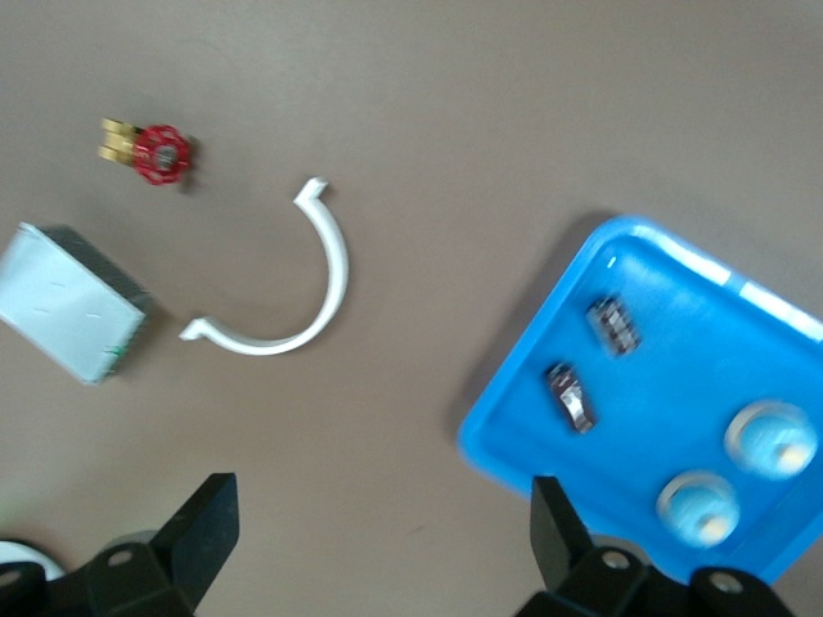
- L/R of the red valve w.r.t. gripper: left
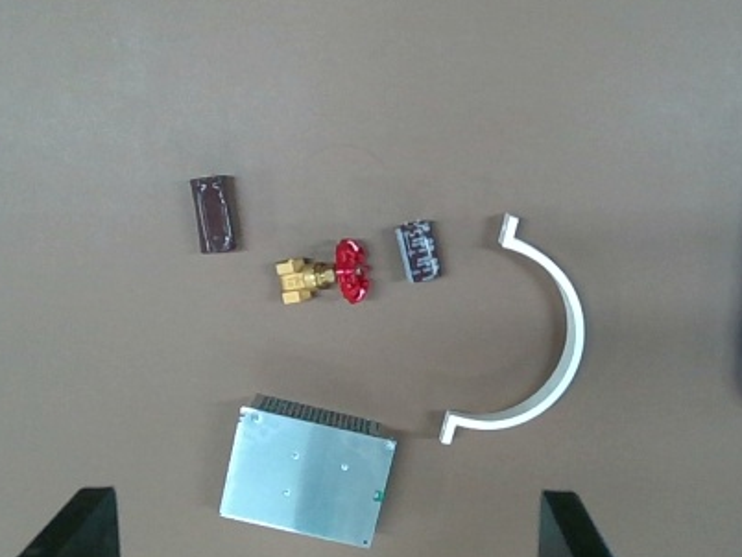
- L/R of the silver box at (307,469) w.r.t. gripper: left
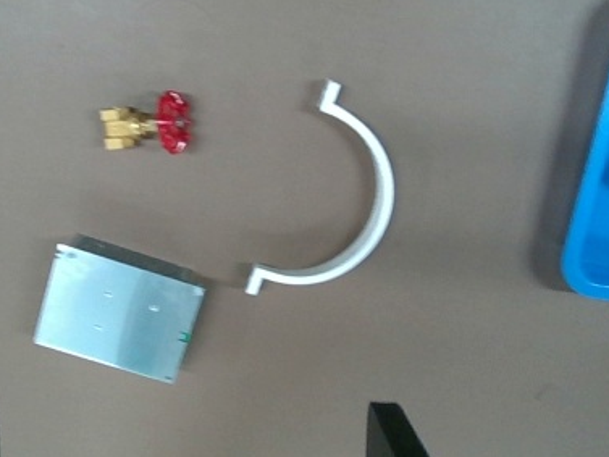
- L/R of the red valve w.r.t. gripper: left
